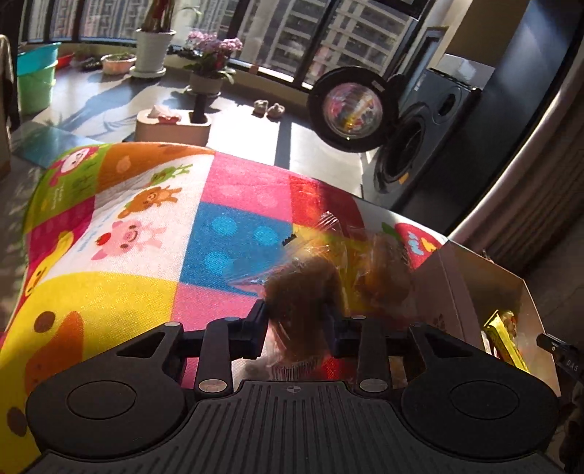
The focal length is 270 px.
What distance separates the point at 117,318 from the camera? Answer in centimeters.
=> 15.8
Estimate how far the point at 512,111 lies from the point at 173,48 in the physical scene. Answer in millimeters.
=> 2461
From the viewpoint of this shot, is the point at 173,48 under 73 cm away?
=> No
